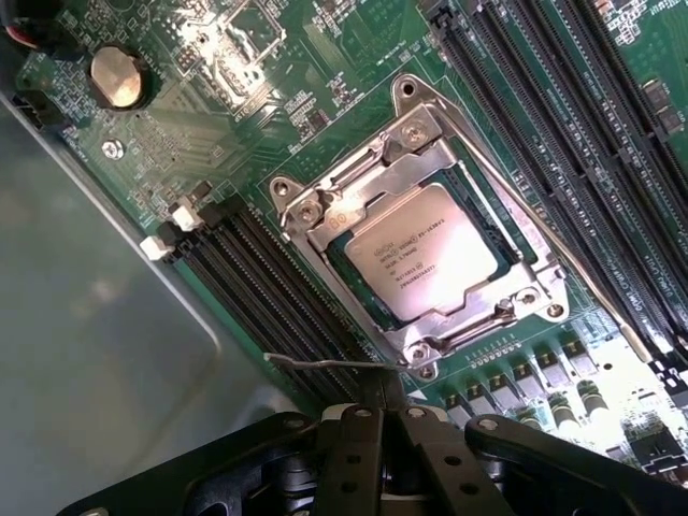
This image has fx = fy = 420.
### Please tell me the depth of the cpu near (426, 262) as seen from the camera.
0.147 metres

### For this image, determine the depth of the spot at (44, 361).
0.123 metres

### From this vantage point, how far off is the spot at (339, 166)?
0.144 metres

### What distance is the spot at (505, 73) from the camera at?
0.124 metres

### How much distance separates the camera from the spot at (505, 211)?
0.140 metres

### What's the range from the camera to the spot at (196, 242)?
0.158 metres

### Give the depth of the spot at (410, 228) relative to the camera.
0.144 metres

